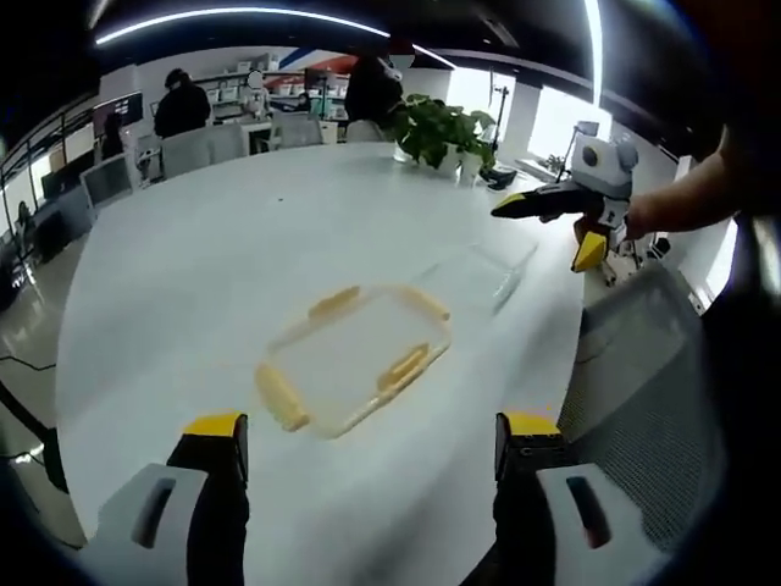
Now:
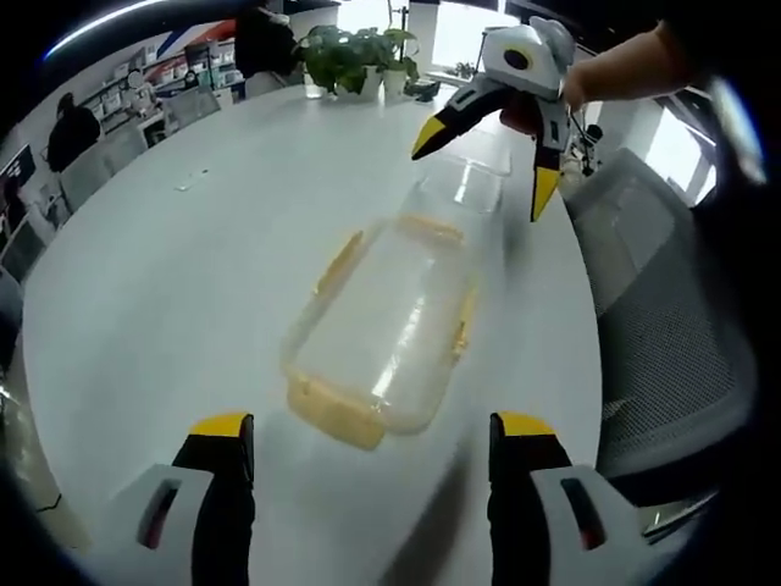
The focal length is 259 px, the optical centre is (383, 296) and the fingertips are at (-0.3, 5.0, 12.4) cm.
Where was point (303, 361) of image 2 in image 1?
[280, 358]
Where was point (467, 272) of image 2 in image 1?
[431, 343]
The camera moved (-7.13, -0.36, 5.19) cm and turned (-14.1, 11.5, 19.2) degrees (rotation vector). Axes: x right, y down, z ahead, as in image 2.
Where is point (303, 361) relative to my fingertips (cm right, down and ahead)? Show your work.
Match in image 1: (280, 358)
Lens distortion: small
Corrected for the turn = (280, 358) rotated by (14.1, -11.5, -19.2) degrees = (239, 337)
Shift in x = 239 - 303 = -64 px
Pixels from centre = 239 - 383 = -144 px
Depth = (focal length * move right - pixels from centre * move ahead) / shift = (259 * (-7.13) - (-144) * 5.19) / (-64) = (-1846.67 - (-747.36)) / (-64) = -1099.31 / (-64) = 17.2 cm
Right of the camera: about -5.7 cm
Down from the camera: about 4.6 cm
Offset = (right, down, depth) - fingertips = (-5.7, 4.6, 17.2) - (-0.3, 5.0, 12.4) = (-5.4, -0.4, 4.8) cm
Between the fingers? no
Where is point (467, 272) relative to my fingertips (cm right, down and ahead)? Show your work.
Match in image 1: (431, 343)
Lens distortion: small
Corrected for the turn = (431, 343) rotated by (14.1, -11.5, -19.2) degrees = (381, 270)
Shift in x = 381 - 467 = -86 px
Pixels from centre = 381 - 383 = -2 px
Depth = (focal length * move right - pixels from centre * move ahead) / shift = (259 * (-7.13) - (-2) * 5.19) / (-86) = (-1846.67 - (-10.38)) / (-86) = -1836.29 / (-86) = 21.4 cm
Right of the camera: about 7.2 cm
Down from the camera: about -2.0 cm
Offset = (right, down, depth) - fingertips = (7.2, -2.0, 21.4) - (-0.3, 5.0, 12.4) = (7.5, -7.0, 9.0) cm
Between the fingers? no
